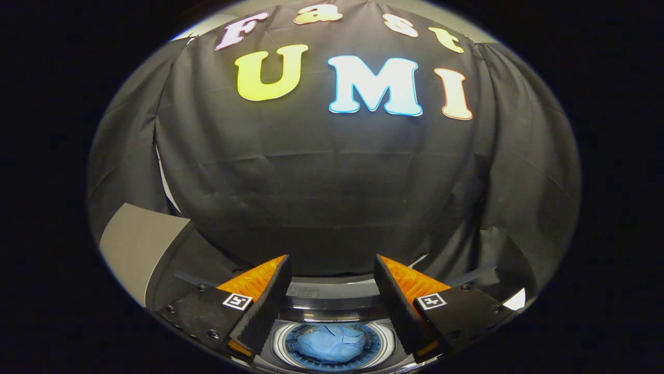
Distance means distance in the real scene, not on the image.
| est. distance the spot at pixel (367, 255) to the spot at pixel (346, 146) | 68.8cm |
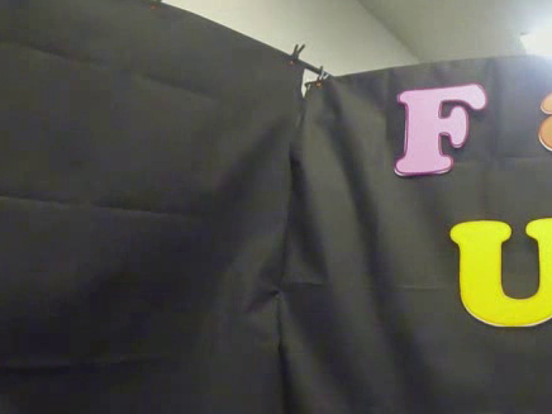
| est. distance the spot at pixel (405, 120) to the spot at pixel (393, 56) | 196.1cm |
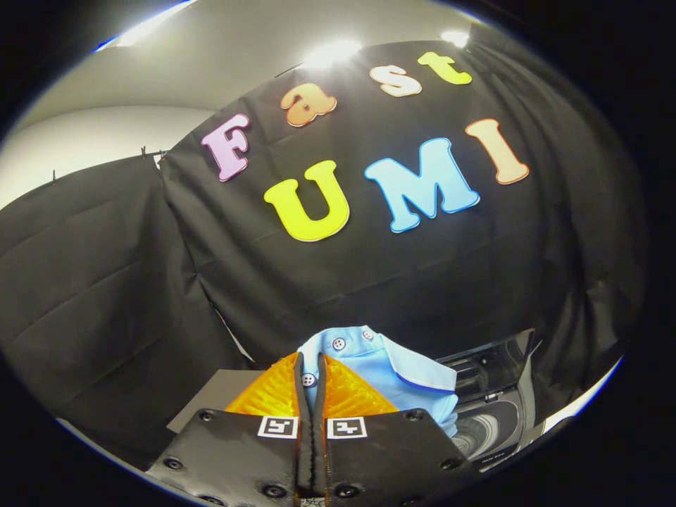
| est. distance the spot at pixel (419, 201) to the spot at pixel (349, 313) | 57.8cm |
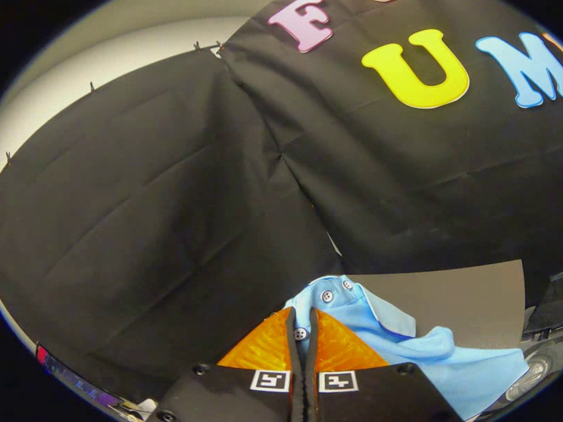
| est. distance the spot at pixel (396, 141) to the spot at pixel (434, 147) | 13.1cm |
